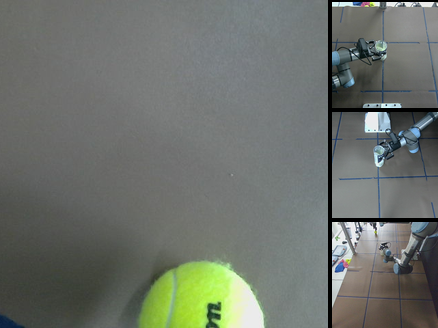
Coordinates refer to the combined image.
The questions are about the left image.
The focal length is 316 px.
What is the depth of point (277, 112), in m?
0.217
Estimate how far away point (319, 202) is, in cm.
22.0
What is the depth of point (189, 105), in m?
0.210
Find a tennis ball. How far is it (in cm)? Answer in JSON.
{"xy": [202, 296], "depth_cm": 15.7}
